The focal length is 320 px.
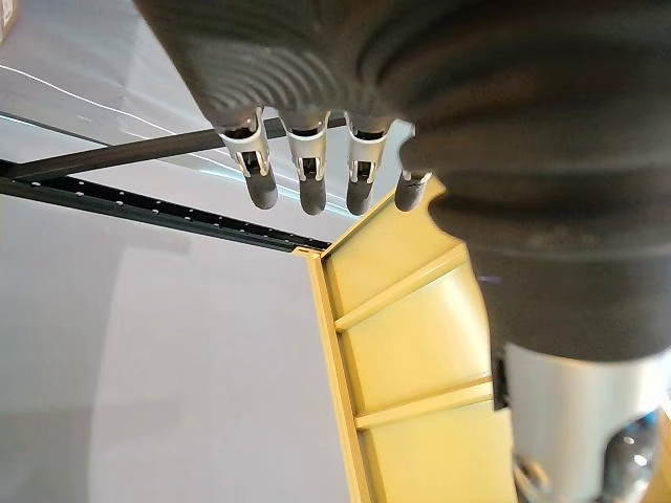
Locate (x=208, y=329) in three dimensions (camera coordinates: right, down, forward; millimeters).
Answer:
(-349, 175, 817)

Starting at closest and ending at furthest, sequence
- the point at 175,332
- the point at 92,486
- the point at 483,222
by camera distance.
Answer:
the point at 483,222
the point at 92,486
the point at 175,332

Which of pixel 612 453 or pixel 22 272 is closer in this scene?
pixel 612 453

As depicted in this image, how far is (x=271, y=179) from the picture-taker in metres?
0.17

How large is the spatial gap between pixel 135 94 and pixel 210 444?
41.78 inches

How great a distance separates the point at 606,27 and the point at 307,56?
48 mm

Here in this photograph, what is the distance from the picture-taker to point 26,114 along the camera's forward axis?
836mm

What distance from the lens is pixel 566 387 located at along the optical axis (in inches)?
2.50

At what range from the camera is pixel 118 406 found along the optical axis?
2.106 feet

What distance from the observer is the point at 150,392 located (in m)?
0.68

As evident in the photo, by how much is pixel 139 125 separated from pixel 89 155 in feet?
2.13

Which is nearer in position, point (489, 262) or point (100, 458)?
point (489, 262)

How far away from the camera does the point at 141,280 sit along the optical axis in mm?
774

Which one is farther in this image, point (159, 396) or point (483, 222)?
point (159, 396)

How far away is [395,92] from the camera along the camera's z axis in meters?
0.06

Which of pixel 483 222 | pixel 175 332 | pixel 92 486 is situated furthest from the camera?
pixel 175 332

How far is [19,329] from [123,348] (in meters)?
0.18

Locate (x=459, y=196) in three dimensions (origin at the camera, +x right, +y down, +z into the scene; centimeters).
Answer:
(2.4, -1.3, 6.5)

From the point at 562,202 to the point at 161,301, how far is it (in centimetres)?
87.9

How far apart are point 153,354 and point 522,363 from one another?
822 millimetres

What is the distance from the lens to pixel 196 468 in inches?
26.40

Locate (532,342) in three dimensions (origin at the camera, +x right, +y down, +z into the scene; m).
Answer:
(0.039, 0.016, 0.065)

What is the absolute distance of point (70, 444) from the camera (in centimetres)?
57.3
